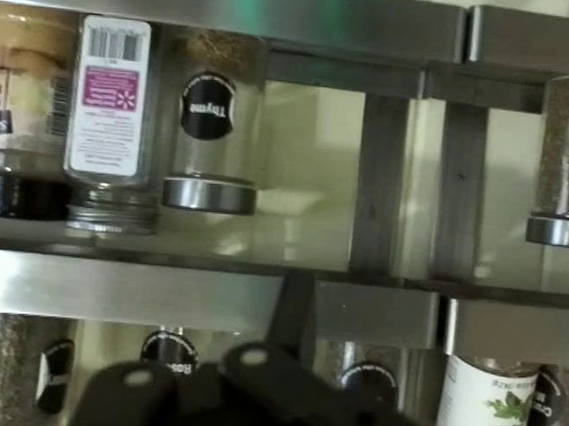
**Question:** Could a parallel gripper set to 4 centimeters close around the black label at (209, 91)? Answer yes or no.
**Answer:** Yes.

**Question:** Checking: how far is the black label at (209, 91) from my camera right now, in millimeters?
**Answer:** Approximately 294 millimeters.

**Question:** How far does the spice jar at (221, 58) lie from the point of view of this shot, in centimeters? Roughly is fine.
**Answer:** Approximately 30 centimeters.

